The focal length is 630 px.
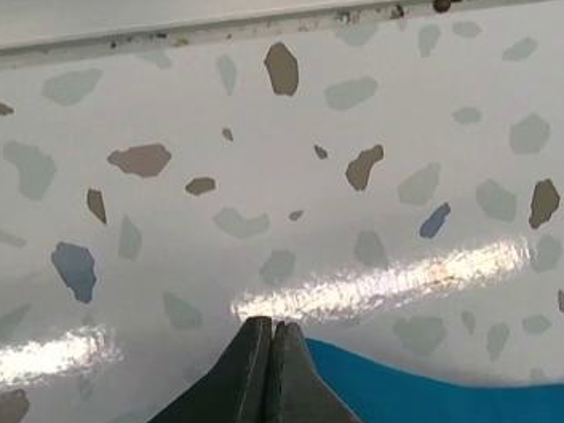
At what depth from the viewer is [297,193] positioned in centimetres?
22.7

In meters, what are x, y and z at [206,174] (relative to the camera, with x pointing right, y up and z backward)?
(-0.027, 0.013, -0.224)

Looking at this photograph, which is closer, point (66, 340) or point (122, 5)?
point (66, 340)

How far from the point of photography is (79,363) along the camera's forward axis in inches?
8.20

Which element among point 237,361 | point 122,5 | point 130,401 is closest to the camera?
point 237,361

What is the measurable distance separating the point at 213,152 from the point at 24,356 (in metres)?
0.09

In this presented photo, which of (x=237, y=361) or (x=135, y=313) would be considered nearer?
(x=237, y=361)

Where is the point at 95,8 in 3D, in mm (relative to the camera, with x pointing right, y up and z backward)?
(-67, 73, -228)

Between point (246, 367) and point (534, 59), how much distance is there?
0.20 metres

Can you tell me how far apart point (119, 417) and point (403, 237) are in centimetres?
11.8

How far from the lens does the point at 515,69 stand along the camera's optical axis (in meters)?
0.25

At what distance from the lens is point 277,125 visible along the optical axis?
0.23 meters

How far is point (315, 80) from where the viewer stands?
235 mm

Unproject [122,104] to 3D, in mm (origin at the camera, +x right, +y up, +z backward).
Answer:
(-56, 38, -224)

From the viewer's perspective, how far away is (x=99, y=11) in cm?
22.8

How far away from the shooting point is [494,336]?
0.23m

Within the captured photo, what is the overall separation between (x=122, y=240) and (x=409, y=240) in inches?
4.07

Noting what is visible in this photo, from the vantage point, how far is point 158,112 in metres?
0.23

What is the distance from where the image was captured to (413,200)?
23.3 cm

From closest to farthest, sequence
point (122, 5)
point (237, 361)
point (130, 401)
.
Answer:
1. point (237, 361)
2. point (130, 401)
3. point (122, 5)

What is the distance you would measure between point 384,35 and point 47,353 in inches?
6.61

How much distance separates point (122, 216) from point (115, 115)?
3.6 cm
